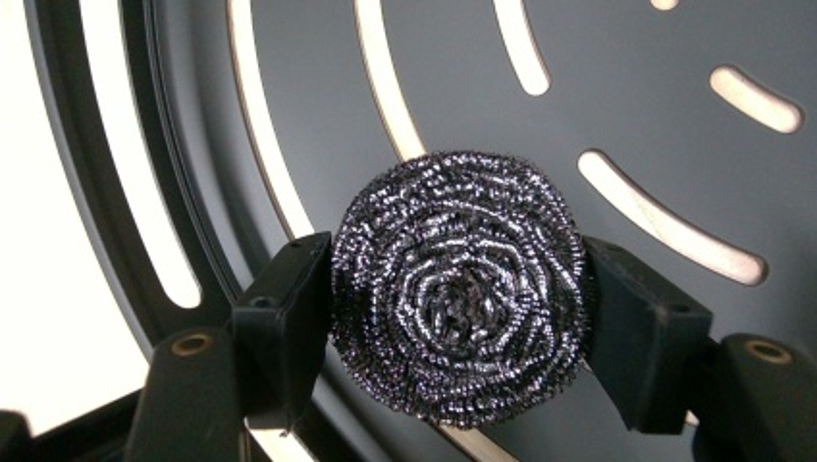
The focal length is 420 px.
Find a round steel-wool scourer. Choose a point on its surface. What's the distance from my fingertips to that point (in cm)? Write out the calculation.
Where the fingertips would meet: pixel (440, 255), depth ≈ 11.2 cm
Round steel-wool scourer: pixel (461, 324), depth ≈ 6.8 cm
Ahead = object depth - fingertip depth = 6.8 - 11.2 = -4.4 cm
Right of the fingertips ≈ 0.0 cm
Down from the fingertips ≈ 0.9 cm
Total distance = √(ahead² + right² + down²) = √((-4.4)² + 0.0² + 0.9²) = 4.5 cm
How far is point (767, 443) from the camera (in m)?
0.048
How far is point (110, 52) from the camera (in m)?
0.137
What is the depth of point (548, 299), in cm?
6.8
